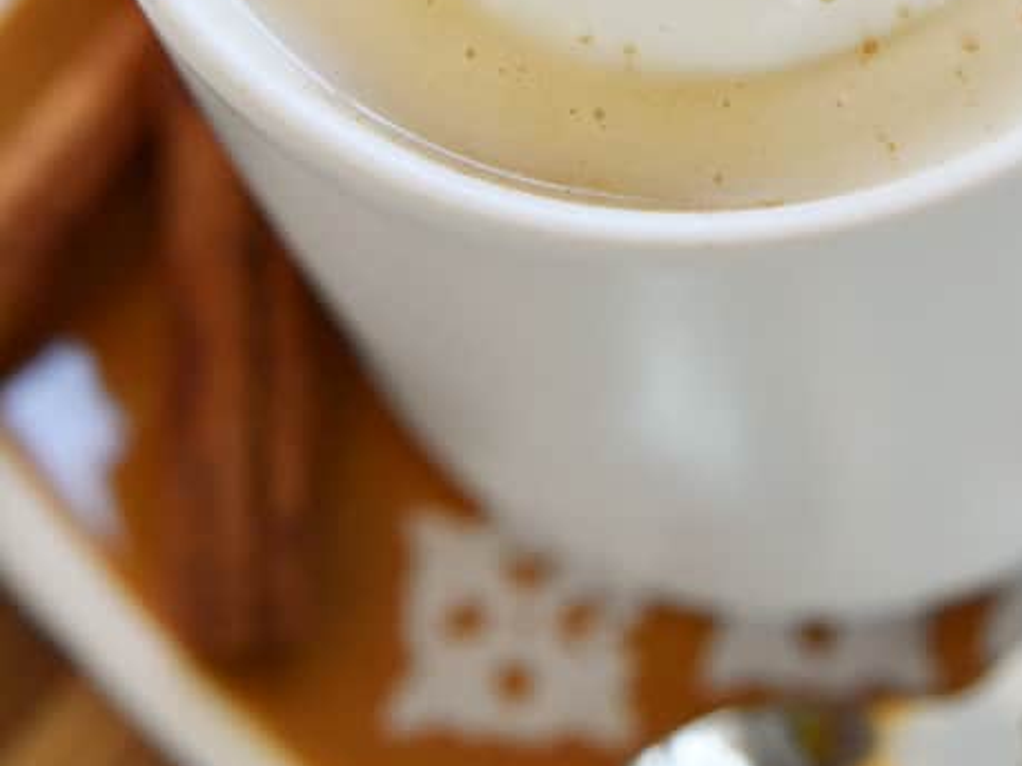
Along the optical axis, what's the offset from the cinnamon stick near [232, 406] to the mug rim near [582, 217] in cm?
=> I'd say -8.0 cm.
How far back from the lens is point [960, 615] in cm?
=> I'd estimate 31.7 cm.
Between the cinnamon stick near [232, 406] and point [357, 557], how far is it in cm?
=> About 1.7 cm apart.
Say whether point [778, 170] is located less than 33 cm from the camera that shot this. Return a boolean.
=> true
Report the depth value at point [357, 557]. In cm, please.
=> It's about 32.0 cm away.
